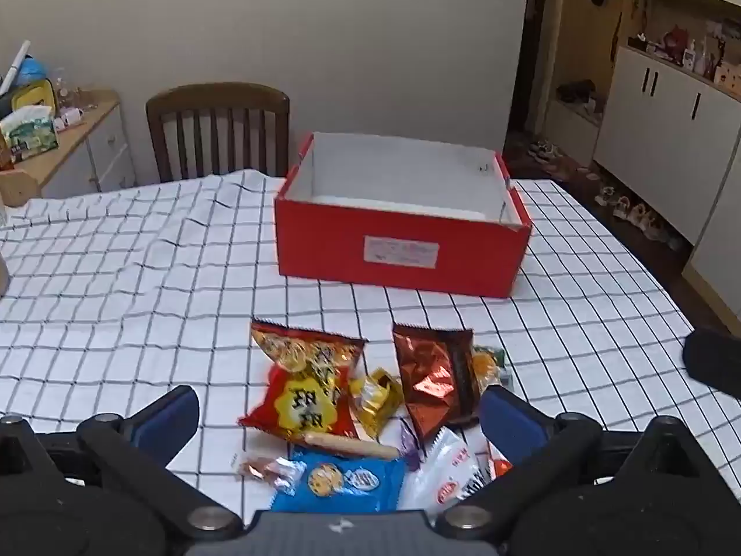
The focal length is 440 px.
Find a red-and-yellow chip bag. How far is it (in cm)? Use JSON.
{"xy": [307, 397], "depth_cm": 33.9}
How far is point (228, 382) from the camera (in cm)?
40.2
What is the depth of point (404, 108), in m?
1.326
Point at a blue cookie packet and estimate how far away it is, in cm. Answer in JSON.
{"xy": [333, 484], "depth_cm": 30.1}
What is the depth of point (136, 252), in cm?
55.9
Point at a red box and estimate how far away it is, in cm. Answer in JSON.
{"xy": [404, 234], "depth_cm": 45.8}
